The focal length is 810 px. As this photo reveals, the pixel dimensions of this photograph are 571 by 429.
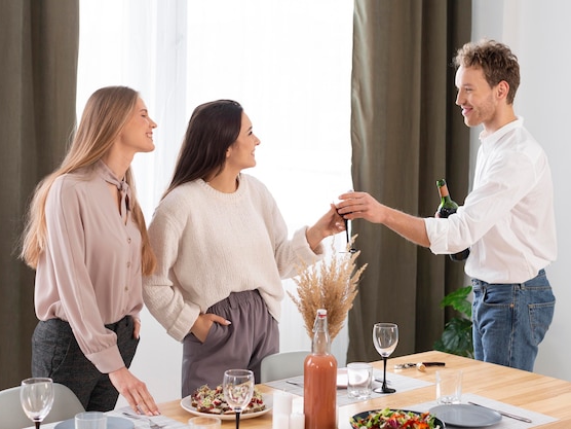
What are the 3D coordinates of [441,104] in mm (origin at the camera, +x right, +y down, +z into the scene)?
(917, -648, 4776)

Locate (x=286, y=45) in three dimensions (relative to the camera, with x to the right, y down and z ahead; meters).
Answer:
(0.00, -0.88, 4.22)

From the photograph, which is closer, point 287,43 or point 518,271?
point 518,271

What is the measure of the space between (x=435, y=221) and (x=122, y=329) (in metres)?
1.16

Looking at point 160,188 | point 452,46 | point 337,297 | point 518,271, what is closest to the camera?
point 337,297

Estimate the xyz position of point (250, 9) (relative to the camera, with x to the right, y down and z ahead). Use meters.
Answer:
(-0.18, -1.03, 4.07)

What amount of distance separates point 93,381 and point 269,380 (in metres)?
0.59

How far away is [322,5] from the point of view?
14.3 ft

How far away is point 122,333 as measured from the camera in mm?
2568

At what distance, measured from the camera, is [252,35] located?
4083mm

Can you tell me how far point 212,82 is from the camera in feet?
13.0

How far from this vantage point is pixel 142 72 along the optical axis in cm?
370

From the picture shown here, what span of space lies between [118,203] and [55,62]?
100cm

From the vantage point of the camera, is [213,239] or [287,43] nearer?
[213,239]

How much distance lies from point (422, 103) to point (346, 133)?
1.96ft

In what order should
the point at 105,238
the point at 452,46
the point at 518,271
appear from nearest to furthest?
the point at 105,238, the point at 518,271, the point at 452,46

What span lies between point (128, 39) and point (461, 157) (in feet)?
7.33

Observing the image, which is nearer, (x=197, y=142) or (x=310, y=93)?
(x=197, y=142)

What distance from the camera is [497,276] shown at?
2931 mm

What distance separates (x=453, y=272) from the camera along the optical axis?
16.4 feet

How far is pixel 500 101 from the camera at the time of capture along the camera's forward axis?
3.05 meters

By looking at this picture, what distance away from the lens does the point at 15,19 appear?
10.4 ft

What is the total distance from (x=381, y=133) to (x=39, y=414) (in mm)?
3085
